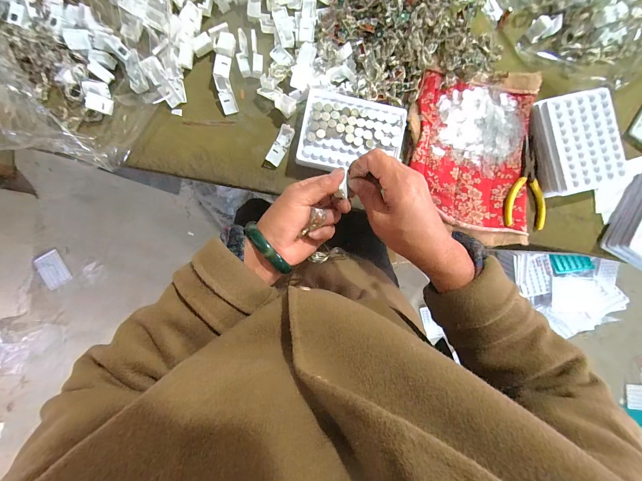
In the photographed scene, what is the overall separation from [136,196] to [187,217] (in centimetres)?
19.3

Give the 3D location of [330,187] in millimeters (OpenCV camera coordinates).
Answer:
(10, -55, 284)

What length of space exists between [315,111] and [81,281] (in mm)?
1169

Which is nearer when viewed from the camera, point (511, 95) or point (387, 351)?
point (387, 351)

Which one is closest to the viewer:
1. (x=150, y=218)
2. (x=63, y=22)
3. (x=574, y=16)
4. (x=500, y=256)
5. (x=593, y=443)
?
(x=593, y=443)

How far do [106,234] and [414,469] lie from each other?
125.3 cm

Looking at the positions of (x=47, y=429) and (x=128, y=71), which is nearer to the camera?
(x=47, y=429)

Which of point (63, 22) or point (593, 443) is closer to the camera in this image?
point (593, 443)

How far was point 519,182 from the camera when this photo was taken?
371mm

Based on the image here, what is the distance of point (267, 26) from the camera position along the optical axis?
364 millimetres

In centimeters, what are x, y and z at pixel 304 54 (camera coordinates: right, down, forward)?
(-2.2, -23.9, 35.2)

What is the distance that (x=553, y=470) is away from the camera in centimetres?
13.7

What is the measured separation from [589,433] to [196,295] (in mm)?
333

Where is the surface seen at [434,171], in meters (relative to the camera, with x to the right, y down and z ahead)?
(0.153, -0.093, 0.369)

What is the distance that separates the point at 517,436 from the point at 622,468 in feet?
0.33

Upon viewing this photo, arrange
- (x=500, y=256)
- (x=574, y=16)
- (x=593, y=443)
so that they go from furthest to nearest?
(x=500, y=256) > (x=574, y=16) > (x=593, y=443)

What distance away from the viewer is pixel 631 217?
0.36 metres

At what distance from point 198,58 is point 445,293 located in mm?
423

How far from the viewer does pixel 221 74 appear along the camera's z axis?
35.7 cm

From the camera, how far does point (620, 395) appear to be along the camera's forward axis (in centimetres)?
112.2

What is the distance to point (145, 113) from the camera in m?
0.37

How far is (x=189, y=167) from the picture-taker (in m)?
0.37

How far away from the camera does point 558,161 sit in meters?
0.36
